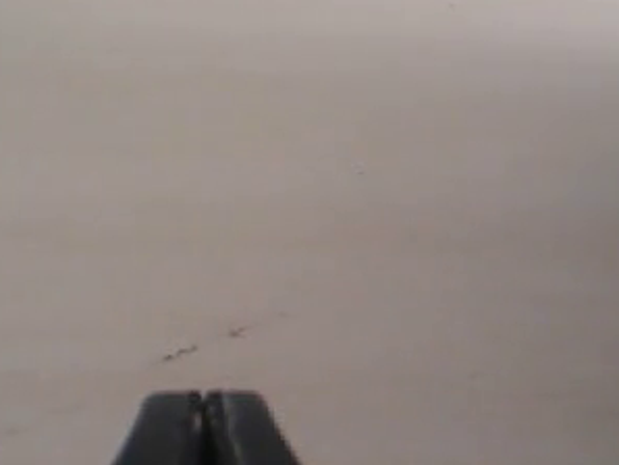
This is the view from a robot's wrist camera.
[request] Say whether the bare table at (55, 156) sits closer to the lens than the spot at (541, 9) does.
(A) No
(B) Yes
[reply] B
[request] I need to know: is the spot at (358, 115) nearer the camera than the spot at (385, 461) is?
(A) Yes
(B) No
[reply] B
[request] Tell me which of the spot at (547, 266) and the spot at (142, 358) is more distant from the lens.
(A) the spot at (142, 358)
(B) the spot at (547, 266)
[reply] B
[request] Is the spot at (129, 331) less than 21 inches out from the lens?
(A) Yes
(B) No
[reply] A
